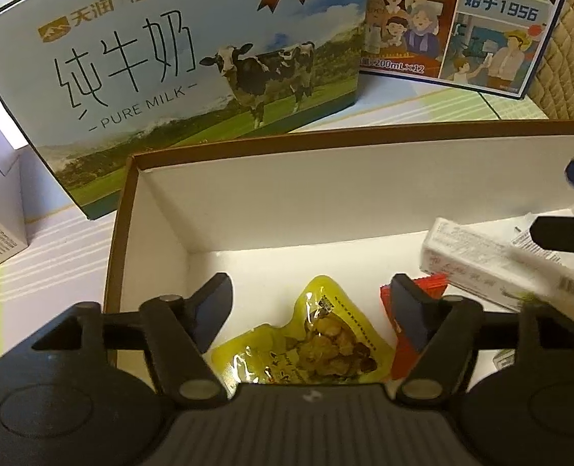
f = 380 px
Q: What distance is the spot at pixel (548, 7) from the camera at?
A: 24.6cm.
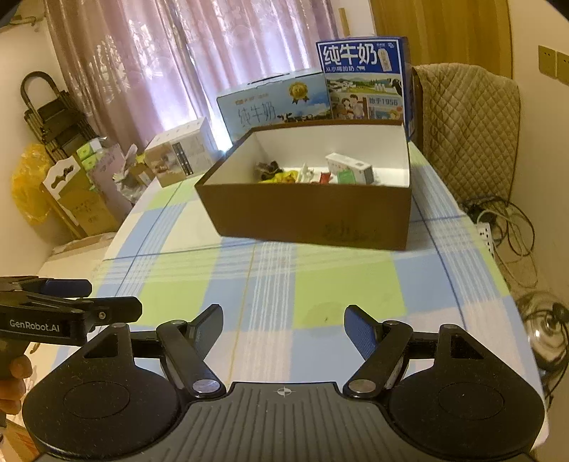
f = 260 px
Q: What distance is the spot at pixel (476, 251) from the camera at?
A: 33.9cm.
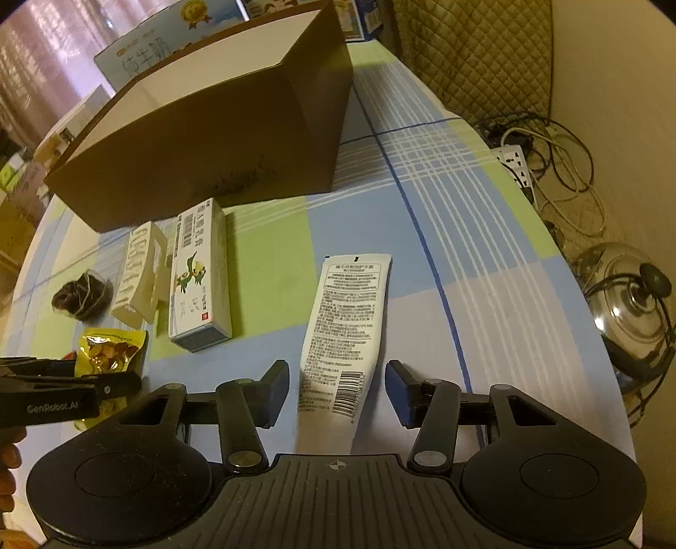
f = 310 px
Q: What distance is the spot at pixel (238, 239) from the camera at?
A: 25.5cm.
